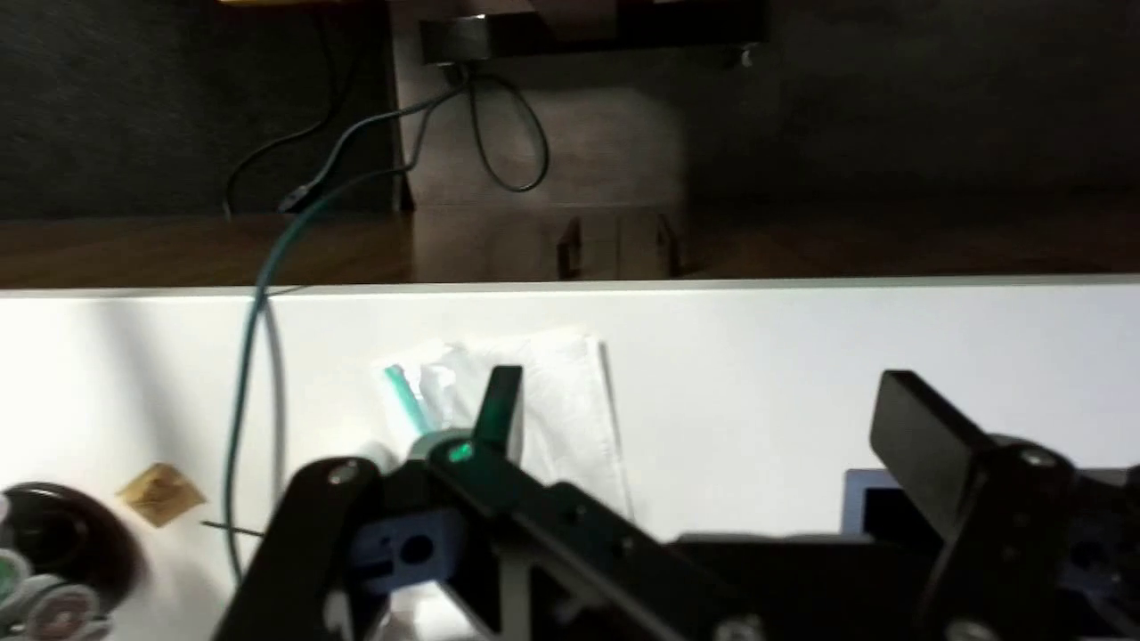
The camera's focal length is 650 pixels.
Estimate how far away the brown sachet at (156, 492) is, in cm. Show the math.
True span: about 5.4 cm
Opposite edges: (139, 473), (179, 517)
Span in pixels = sqrt((179 - 139)^2 + (517 - 473)^2) = 59 px
Distance from the camera = focal length * true span / span in pixels = 650 * 5.4 / 59 = 59.5 cm
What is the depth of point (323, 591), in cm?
8.3
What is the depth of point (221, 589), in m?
0.624
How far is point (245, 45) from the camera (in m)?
1.280
